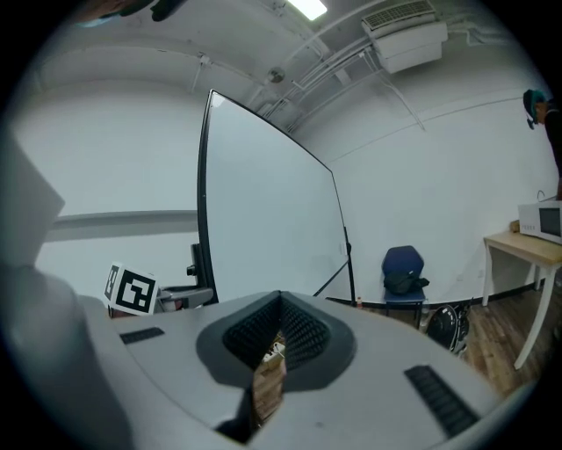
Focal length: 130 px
[INFO] pixel (359, 235) camera depth: 5.3ft
[INFO] pixel (284, 129) → pixel (404, 252) length: 8.5ft
[INFO] greater camera distance (pixel (404, 252), pixel (355, 123)): pixel (355, 123)
[INFO] camera range to pixel (377, 161): 4.5ft
